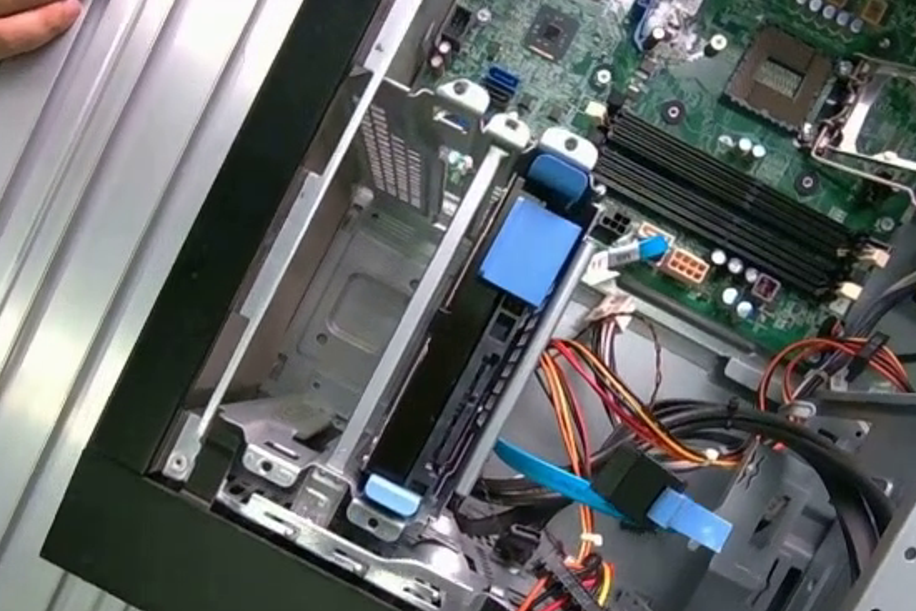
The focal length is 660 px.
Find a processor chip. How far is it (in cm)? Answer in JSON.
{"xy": [780, 75], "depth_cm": 32.0}
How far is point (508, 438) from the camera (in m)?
0.351
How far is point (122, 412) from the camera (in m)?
0.181
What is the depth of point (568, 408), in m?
0.280
